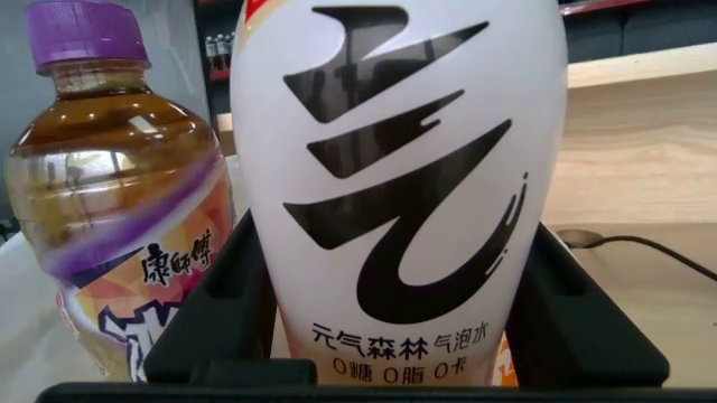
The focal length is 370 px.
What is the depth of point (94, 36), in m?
0.11
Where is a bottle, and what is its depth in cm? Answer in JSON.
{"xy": [399, 168], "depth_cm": 6.0}
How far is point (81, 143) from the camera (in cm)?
10.1
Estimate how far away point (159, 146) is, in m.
0.11
